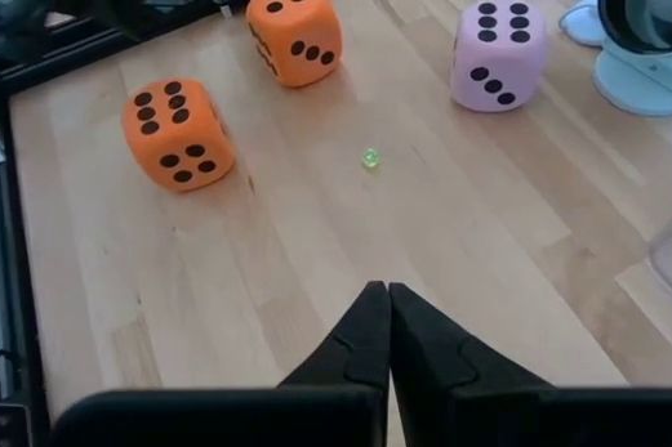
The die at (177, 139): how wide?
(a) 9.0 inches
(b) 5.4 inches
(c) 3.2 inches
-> (c)
